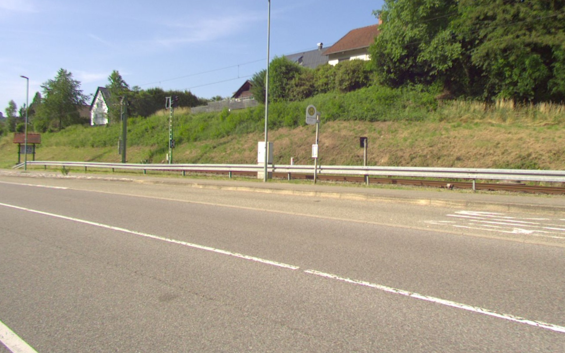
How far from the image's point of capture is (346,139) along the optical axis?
29897mm

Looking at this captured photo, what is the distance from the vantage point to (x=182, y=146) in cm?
5006

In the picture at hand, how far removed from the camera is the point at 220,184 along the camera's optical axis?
1958cm

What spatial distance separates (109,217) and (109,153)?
5550cm

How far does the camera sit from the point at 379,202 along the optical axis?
12.6 metres

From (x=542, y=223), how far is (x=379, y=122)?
22.3m

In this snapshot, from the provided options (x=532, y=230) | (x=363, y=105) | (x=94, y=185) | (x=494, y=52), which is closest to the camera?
(x=532, y=230)

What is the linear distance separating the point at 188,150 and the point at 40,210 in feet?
114

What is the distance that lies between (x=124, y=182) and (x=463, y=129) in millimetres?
18987

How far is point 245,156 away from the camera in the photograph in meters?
37.1

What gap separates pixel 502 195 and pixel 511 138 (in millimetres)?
10790

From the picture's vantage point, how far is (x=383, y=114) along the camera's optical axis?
101 ft

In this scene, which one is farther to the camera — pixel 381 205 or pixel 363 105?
pixel 363 105

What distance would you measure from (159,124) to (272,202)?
51338 millimetres

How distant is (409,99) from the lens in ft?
106

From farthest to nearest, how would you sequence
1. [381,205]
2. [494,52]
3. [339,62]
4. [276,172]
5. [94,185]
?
[339,62]
[494,52]
[94,185]
[276,172]
[381,205]

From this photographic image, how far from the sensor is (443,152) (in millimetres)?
23437

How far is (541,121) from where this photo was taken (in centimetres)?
2280

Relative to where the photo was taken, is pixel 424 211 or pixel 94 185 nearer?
pixel 424 211

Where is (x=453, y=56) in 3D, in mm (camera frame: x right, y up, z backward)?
(10843, 7385, -26661)

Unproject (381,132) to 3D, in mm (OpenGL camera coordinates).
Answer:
(6647, 2877, -28816)

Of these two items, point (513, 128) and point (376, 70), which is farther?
point (376, 70)

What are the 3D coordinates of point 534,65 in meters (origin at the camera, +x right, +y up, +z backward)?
(15.21, 6.50, -25.27)
